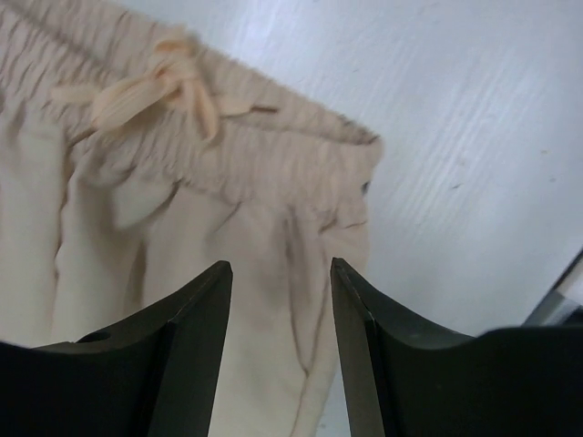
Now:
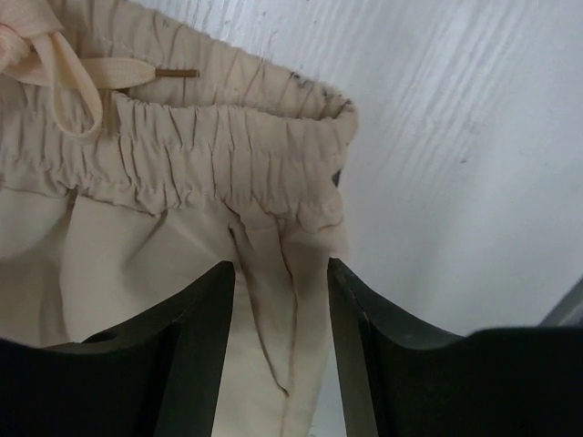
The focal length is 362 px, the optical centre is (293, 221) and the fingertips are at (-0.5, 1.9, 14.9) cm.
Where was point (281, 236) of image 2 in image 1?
[321, 229]
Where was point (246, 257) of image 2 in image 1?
[292, 244]
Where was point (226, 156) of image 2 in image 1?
[290, 166]
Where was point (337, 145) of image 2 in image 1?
[367, 164]
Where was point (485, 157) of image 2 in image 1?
[472, 185]
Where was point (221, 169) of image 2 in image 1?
[285, 175]
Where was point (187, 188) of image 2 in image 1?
[259, 187]
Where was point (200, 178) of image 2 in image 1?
[270, 180]
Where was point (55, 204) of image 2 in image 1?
[163, 191]
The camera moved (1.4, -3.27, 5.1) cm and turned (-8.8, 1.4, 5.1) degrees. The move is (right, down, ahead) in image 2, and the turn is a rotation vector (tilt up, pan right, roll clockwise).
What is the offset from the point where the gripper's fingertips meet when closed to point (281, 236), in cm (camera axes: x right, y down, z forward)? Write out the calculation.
In image 1: (321, 229)
Lens distortion: small
With the camera's turn undone = (321, 229) rotated by (8.8, -1.4, -5.1) degrees = (310, 171)
Disparity in y = 171 − 236 = -65 px
Pixels from centre = 171 − 221 = -50 px
Depth = (focal length × move down − pixels from centre × move ahead) ÷ disparity = (362 × (-3.27) − (-50) × 5.1) ÷ (-65) = (-1183.74 − (-255)) ÷ (-65) = -928.74 ÷ (-65) = 14.3 cm
Right of the camera = (x − centre x) × depth ÷ focal length = (281 − 293) × 14.3 ÷ 362 = -0.5 cm
Down from the camera = (y − centre y) × depth ÷ focal length = (236 − 221) × 14.3 ÷ 362 = 0.6 cm
Offset = (right, down, depth) − fingertips = (-0.5, 0.6, 14.3) − (-0.5, 1.9, 14.9) = (0.0, -1.3, -0.6) cm
If I closed now, would that point be between the fingertips? maybe
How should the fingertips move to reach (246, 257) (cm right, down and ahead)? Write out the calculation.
In image 1: (292, 244)
Lens distortion: small
With the camera's turn undone = (292, 244) rotated by (8.8, -1.4, -5.1) degrees = (283, 189)
Disparity in y = 189 − 257 = -68 px
Pixels from centre = 189 − 221 = -32 px
Depth = (focal length × move down − pixels from centre × move ahead) ÷ disparity = (362 × (-3.27) − (-32) × 5.1) ÷ (-68) = (-1183.74 − (-163.2)) ÷ (-68) = -1020.54 ÷ (-68) = 15.0 cm
Right of the camera = (x − centre x) × depth ÷ focal length = (246 − 293) × 15.0 ÷ 362 = -1.9 cm
Down from the camera = (y − centre y) × depth ÷ focal length = (257 − 221) × 15.0 ÷ 362 = 1.5 cm
Offset = (right, down, depth) − fingertips = (-1.9, 1.5, 15.0) − (-0.5, 1.9, 14.9) = (-1.4, -0.4, 0.1) cm
If I closed now, would that point be between the fingertips? yes
